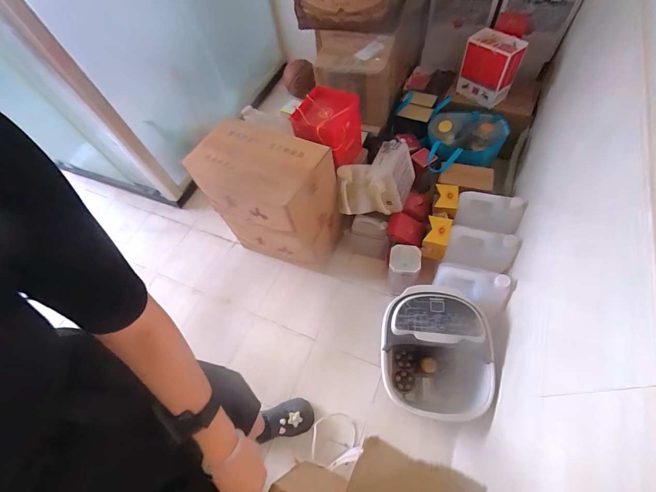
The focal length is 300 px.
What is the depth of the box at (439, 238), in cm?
115.8
